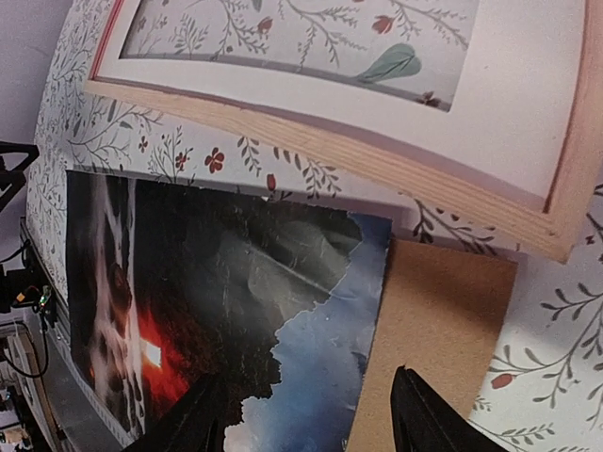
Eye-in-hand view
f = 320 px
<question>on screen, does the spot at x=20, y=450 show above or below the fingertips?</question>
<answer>Below.</answer>
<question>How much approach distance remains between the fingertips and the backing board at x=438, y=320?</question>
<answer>3.6 centimetres.</answer>
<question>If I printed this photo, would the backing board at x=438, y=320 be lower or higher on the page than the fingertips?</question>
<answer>Higher.</answer>
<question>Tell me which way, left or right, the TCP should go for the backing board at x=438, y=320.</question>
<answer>Right.</answer>
